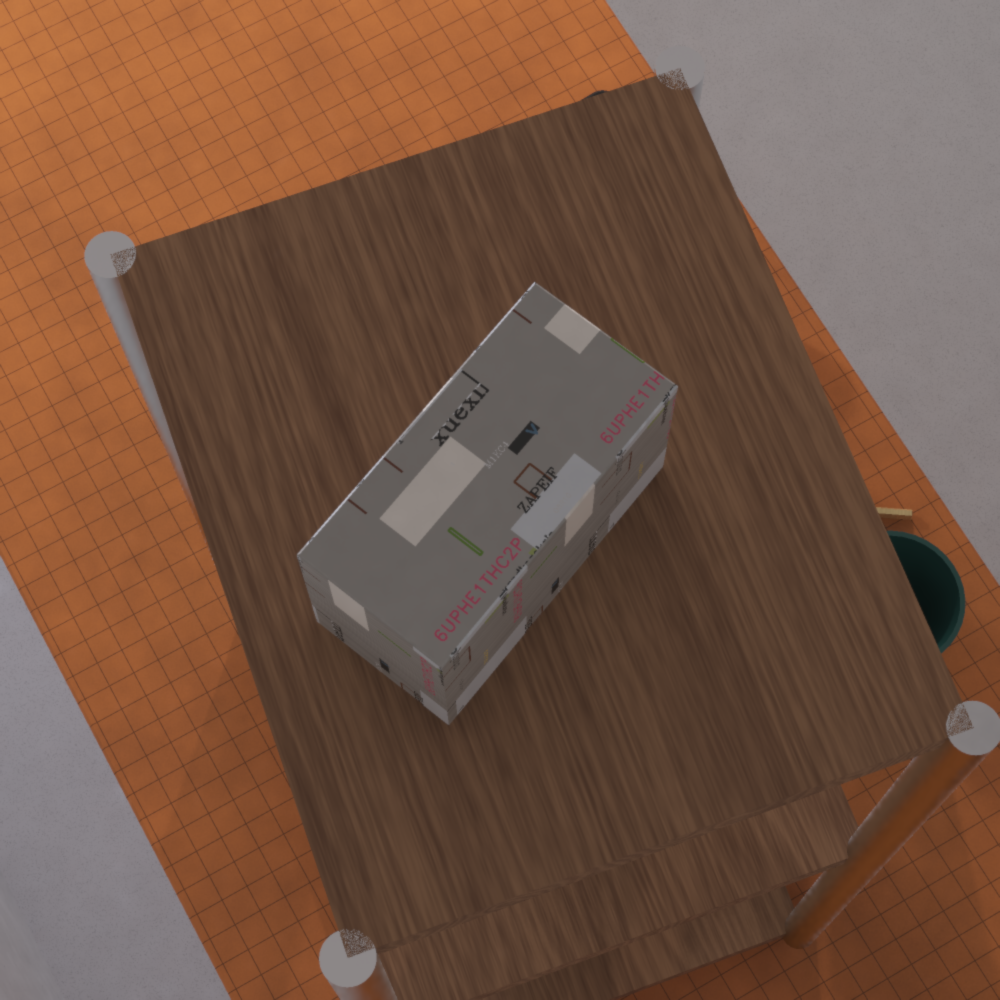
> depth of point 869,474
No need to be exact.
1.4 m
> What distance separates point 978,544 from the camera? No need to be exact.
2.0 m
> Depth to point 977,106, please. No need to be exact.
2.2 m
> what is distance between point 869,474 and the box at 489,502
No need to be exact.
0.7 m
